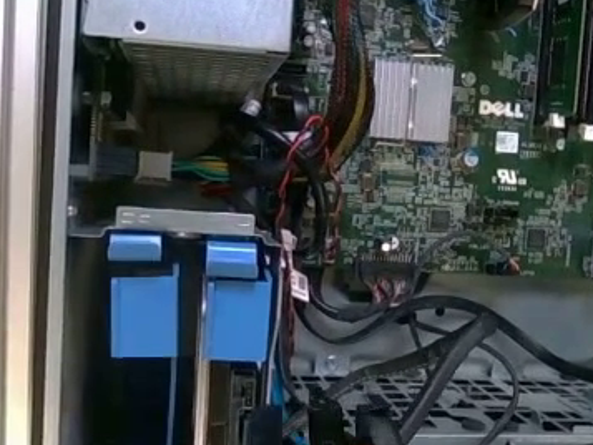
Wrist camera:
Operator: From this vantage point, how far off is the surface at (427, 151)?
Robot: 36.1 cm
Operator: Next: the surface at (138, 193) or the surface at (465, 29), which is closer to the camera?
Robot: the surface at (138, 193)
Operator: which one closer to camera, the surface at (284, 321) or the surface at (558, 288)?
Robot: the surface at (284, 321)
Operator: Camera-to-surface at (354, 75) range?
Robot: 28.3 cm
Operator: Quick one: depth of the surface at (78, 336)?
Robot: 22.5 cm
